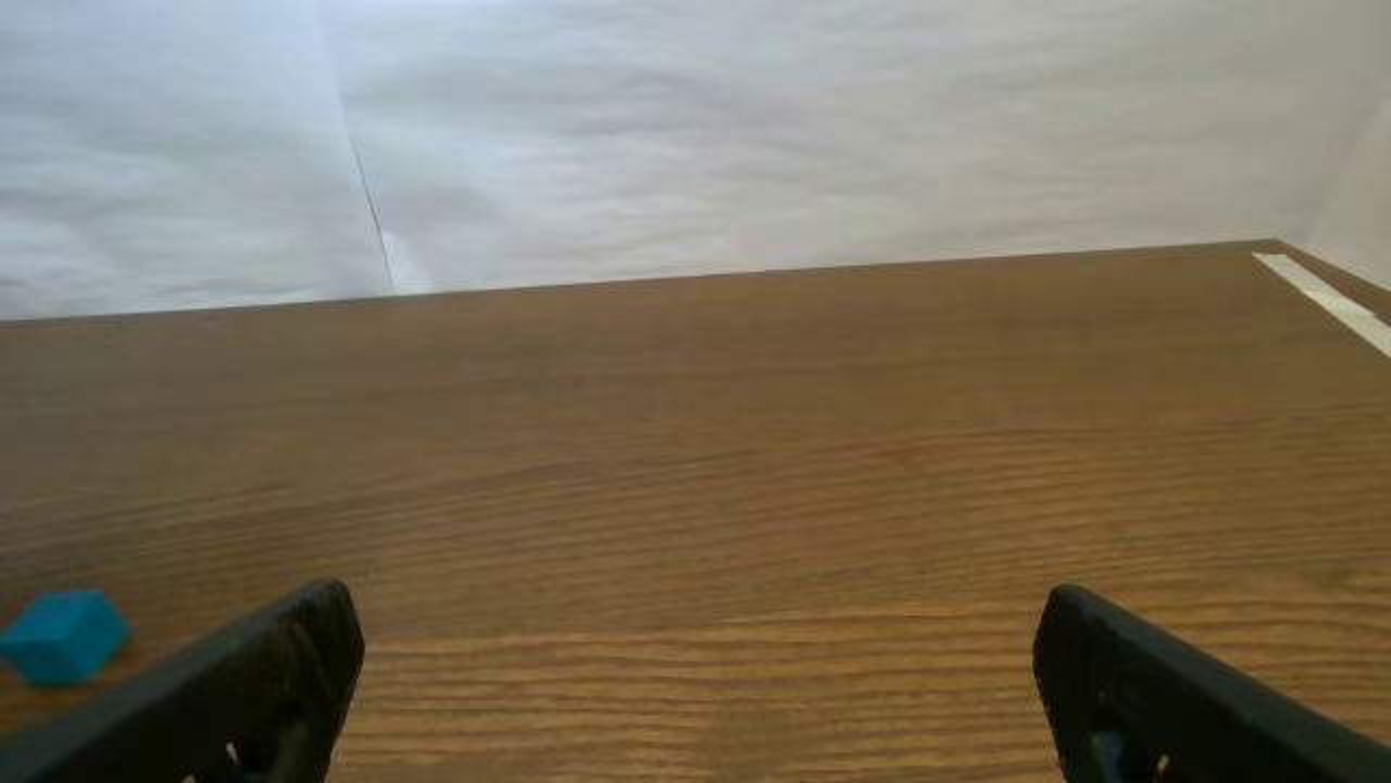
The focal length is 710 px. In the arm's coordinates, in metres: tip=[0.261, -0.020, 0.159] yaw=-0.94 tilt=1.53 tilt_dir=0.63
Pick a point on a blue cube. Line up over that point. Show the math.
Blue cube: pixel (61, 634)
Spot straight below the gripper: below the image
Offset right in the image ≈ -0.269 m
Offset up in the image ≈ 0.128 m
Image right, in the arm's axes = (cos(yaw), sin(yaw)) = (cos(-0.94), sin(-0.94)) = (0.590, -0.808)
Image up, in the arm's axes = (-sin(yaw), cos(yaw)) = (0.808, 0.590)
Move = offset right × image right + offset up × image up = -0.269 × (0.590, -0.808) + 0.128 × (0.808, 0.590) = (-0.055, 0.293) m
New position = tip + move = (0.261, -0.020) + (-0.055, 0.293) = (0.206, 0.273) m
Distance to move = √((-0.055)² + 0.293²) = 0.298 m
Already lined up (within 0.02 m)? 0.298 ≥ 0.02, so no
